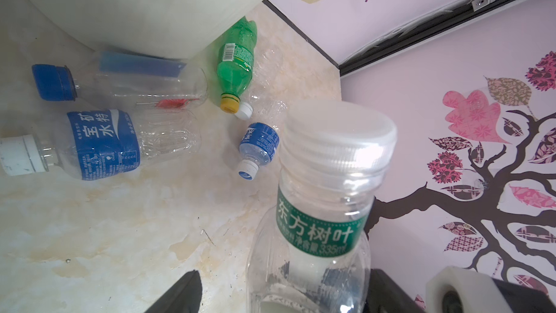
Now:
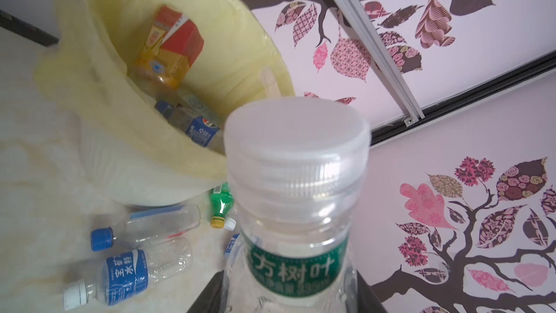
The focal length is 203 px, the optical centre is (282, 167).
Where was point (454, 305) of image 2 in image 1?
[482, 221]
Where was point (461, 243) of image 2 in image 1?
[510, 158]
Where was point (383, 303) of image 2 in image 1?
[398, 219]
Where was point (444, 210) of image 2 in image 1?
[498, 121]
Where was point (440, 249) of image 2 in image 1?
[480, 165]
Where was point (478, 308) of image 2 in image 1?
[510, 224]
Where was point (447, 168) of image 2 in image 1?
[519, 69]
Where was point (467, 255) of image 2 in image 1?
[514, 171]
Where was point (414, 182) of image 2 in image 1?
[464, 89]
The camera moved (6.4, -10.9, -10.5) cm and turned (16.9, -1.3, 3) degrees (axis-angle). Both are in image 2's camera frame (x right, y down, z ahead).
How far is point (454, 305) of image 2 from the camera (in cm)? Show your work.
Match in image 1: (482, 221)
Lens distortion: small, but non-square pixels can throw off triangulation
Estimated depth ≈ 56.6 cm
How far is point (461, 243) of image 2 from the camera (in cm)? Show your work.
Match in image 1: (510, 158)
Lens distortion: small
Without the rotation = (510, 158) rotated by (-16.9, 1.3, -3) degrees = (527, 207)
Parallax in x = 527 - 461 = 66 px
Pixels from centre = 527 - 282 = 245 px
Depth = (focal length × move right - pixels from centre × move ahead) / parallax = (203 × 6.4 - 245 × (-10.5)) / 66 = (1299.2 - (-2572.5)) / 66 = 3871.7 / 66 = 58.7 cm
